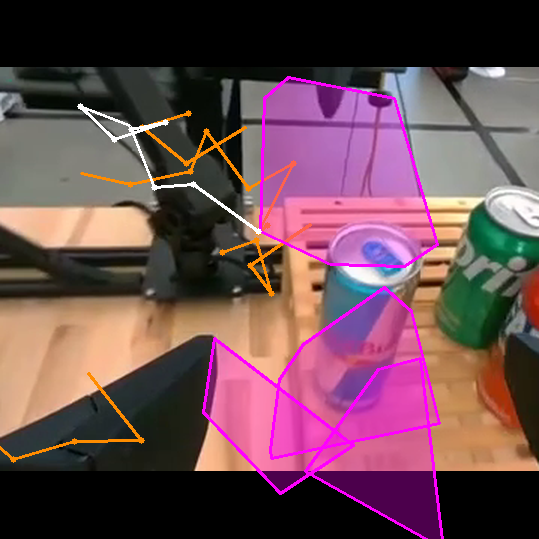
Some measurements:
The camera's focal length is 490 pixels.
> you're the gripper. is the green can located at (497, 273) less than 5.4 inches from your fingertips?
Nope.
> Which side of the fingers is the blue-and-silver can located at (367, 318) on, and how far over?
The left-right offset of the blue-and-silver can located at (367, 318) with respect to the end effector is 0.6 inches right.
